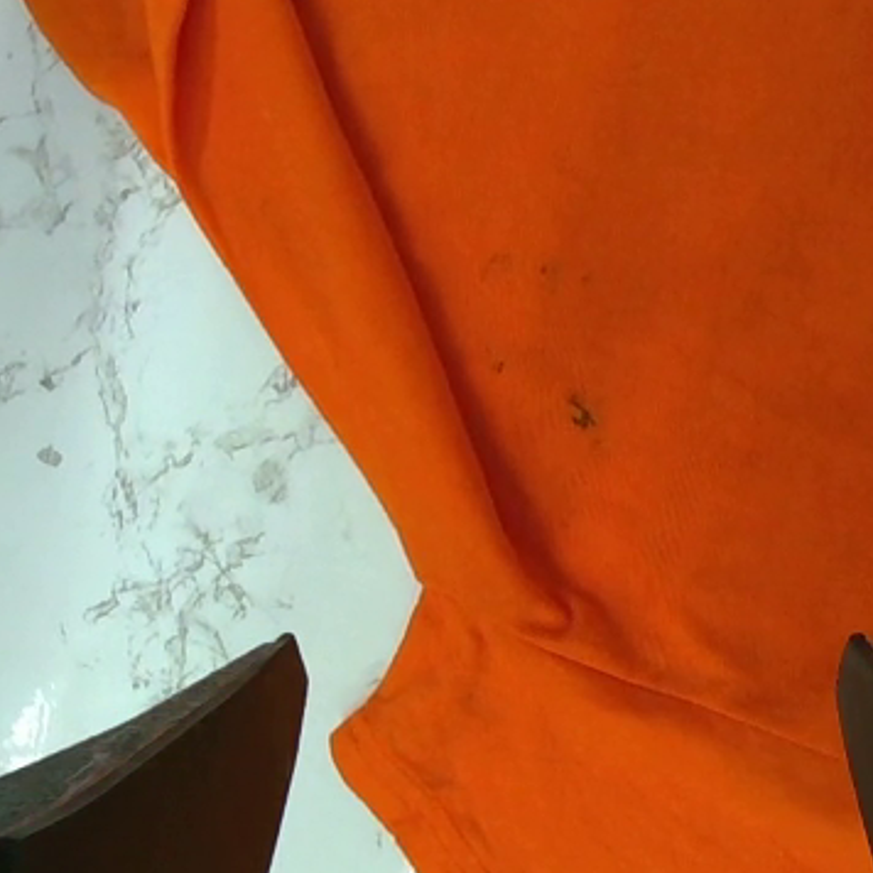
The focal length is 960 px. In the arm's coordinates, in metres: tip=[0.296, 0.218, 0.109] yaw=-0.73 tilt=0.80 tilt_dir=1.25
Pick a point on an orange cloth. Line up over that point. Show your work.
Orange cloth: at (749, 305)
Where the gripper would land: (717, 566)
Gap right in the picture ≈ 0.007 m
Gap up in the picture ≈ 0.063 m
Picture right, in the arm's axes = (cos(yaw), sin(yaw)) = (cos(-0.73), sin(-0.73)) = (0.745, -0.667)
Picture up, in the arm's axes = (-sin(yaw), cos(yaw)) = (0.667, 0.745)
Move = gap right × picture right + gap up × picture up = 0.007 × (0.745, -0.667) + 0.063 × (0.667, 0.745) = (0.047, 0.042) m
Goal = tip + move = (0.296, 0.218) + (0.047, 0.042) = (0.343, 0.260) m
Distance to move = √(0.047² + 0.042²) = 0.063 m
Already lined up (within 0.02 m)? 0.063 ≥ 0.02, so no
